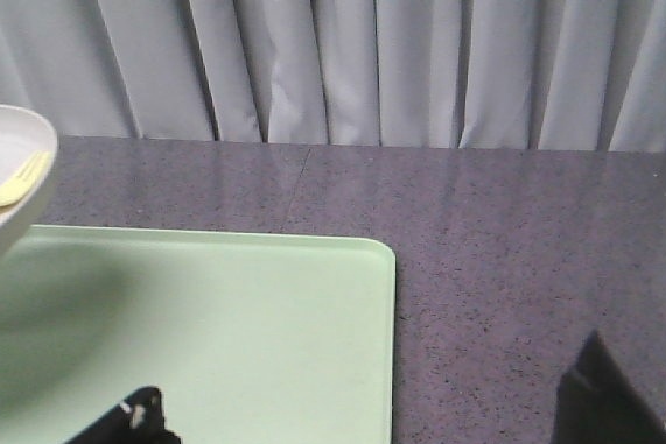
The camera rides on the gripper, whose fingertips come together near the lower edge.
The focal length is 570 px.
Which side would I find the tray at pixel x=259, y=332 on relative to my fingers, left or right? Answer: left
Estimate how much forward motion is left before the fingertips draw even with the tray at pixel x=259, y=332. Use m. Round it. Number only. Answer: 0.29
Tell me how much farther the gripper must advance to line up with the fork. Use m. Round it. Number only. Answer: 0.27
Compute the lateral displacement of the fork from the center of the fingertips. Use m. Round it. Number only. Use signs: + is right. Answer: -0.23
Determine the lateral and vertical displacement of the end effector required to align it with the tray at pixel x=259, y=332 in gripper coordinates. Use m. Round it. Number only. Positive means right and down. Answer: [-0.07, 0.13]
